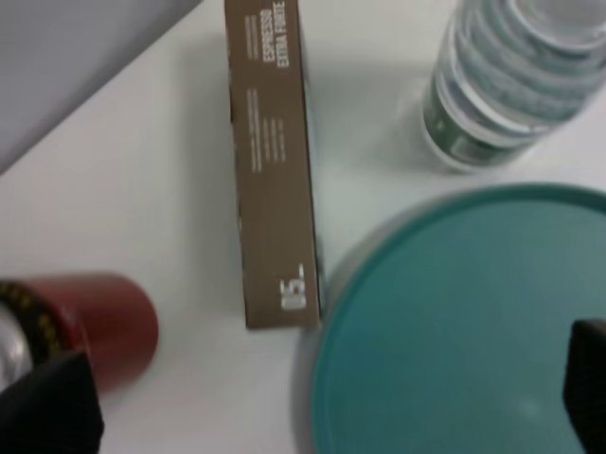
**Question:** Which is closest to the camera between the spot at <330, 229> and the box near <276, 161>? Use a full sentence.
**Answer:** The nearer to the camera, of the spot at <330, 229> and the box near <276, 161>, is the box near <276, 161>.

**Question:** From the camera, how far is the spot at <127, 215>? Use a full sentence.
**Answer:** The spot at <127, 215> has a depth from the camera of 12.5 in.

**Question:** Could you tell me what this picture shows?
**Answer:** Seen from above, a long brown box lies on a white surface with a round teal item, a clear ridged container and a red cylindrical object around it, and dark gripper tips show at the lower edges.

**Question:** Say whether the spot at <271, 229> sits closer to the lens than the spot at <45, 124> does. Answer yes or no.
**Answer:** yes

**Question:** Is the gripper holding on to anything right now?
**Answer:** It doesn't appear to be holding anything

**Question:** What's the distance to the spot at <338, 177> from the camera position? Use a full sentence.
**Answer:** In this image, the depth of the spot at <338, 177> is roughly 12.2 in.

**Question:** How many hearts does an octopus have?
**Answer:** Three

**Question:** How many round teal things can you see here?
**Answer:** One

